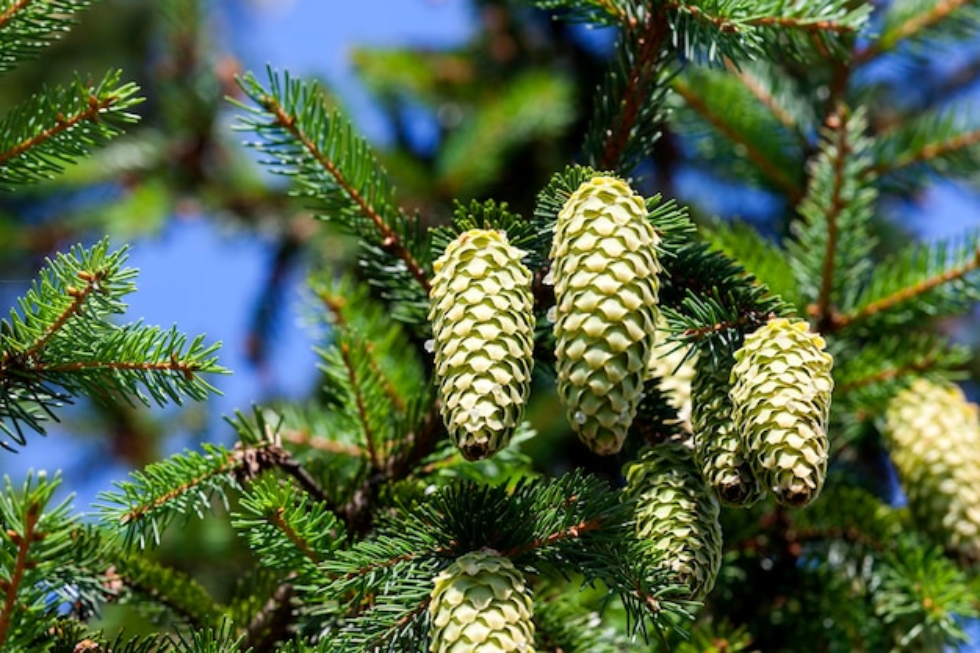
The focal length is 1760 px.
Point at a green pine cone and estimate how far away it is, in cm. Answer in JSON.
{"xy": [605, 309], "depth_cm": 57.4}
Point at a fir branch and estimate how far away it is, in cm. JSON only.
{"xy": [338, 179], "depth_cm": 69.6}
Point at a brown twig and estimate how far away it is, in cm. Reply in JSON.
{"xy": [832, 221], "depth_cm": 80.7}
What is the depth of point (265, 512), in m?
0.609
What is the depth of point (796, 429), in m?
0.582
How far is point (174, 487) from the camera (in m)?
0.631
